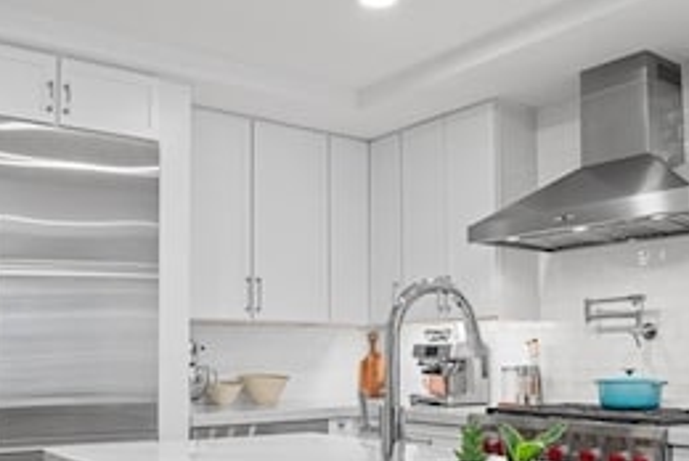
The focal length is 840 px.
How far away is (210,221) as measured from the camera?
4.49 meters

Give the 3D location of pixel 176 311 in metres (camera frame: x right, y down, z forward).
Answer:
(-0.78, 0.38, 3.86)

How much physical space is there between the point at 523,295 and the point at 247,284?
4.79 feet

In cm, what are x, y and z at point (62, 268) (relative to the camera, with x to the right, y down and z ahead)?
(-118, 17, 351)

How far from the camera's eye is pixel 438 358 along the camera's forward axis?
15.0 feet

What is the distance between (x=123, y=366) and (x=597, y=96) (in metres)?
2.43

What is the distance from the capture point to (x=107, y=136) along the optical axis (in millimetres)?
3780

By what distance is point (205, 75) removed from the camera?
13.4 ft

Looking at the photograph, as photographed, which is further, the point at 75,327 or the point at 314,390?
the point at 314,390

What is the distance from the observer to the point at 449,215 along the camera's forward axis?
4.60 metres

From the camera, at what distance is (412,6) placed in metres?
3.58

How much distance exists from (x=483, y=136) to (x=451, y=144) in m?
0.23

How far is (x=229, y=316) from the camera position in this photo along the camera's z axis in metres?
4.45

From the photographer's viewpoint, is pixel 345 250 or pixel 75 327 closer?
pixel 75 327

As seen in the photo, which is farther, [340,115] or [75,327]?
[340,115]

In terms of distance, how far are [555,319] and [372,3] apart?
6.20ft

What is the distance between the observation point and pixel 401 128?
4993 mm

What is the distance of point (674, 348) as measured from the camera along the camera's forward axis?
385 cm

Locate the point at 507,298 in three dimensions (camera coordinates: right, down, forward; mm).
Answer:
(825, 356, 4301)

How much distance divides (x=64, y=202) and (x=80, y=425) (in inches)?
37.0

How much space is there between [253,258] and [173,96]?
1.00 m
